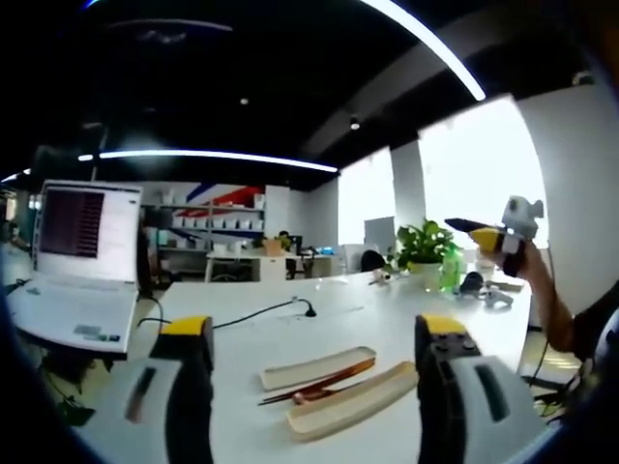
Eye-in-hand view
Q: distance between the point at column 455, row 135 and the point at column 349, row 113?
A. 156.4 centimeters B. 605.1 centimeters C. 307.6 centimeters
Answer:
A
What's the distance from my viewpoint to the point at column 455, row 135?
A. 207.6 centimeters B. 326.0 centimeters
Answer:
A
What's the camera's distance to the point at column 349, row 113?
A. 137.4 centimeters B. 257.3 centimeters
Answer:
B
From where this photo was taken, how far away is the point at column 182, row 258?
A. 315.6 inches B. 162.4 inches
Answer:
B
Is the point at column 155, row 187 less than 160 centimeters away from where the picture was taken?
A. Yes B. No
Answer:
B
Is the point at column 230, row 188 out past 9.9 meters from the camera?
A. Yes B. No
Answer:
B
